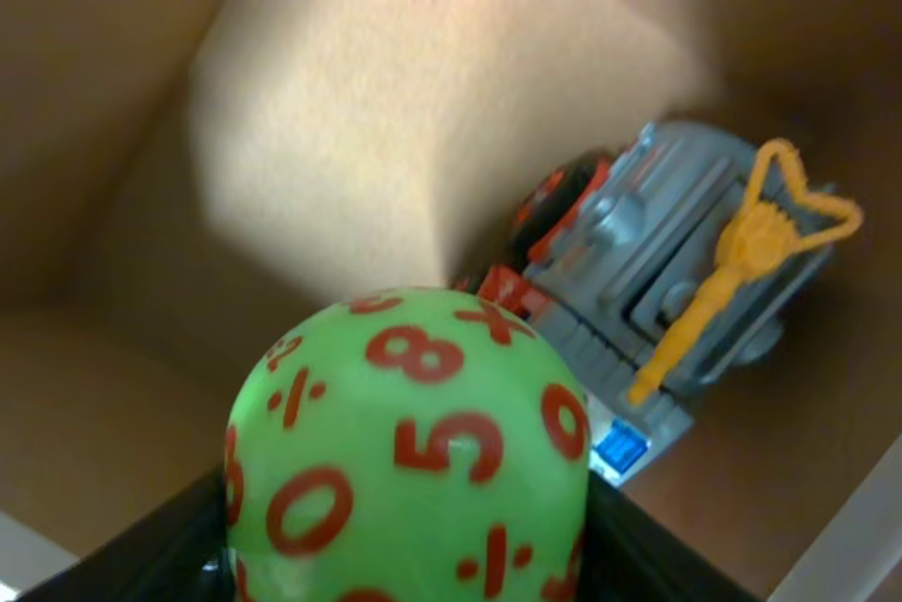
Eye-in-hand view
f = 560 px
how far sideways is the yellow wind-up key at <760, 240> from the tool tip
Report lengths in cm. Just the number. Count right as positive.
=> 6.8
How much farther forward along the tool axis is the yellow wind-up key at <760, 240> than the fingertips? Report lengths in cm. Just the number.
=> 3.0
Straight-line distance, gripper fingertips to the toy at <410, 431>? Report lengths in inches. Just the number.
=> 1.3
